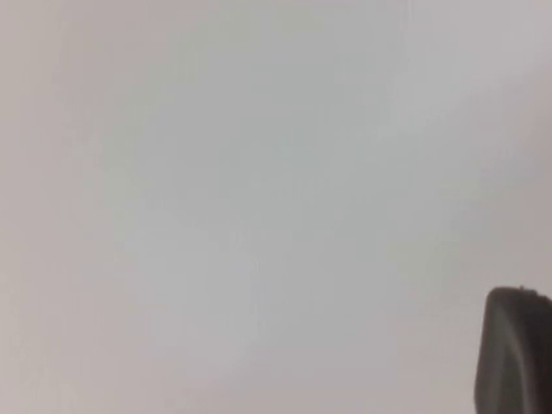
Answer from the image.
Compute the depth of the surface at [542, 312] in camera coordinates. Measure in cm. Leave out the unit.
10.2
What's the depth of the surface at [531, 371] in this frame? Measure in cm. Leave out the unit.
8.6
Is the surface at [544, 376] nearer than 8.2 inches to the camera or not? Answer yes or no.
yes
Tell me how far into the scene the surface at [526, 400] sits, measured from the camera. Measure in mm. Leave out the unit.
81
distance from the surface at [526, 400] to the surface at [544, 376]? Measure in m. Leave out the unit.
0.006
